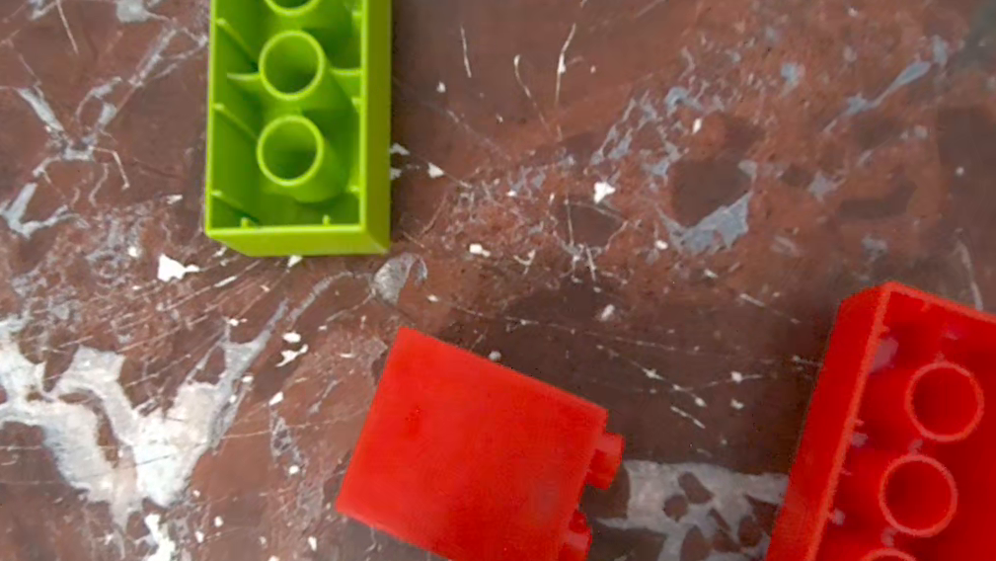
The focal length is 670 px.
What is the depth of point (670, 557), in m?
0.140
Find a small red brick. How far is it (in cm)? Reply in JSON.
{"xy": [476, 460], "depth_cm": 11.3}
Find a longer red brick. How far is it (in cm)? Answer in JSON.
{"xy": [913, 502], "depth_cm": 12.0}
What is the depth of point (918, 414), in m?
0.123
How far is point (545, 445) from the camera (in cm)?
11.3
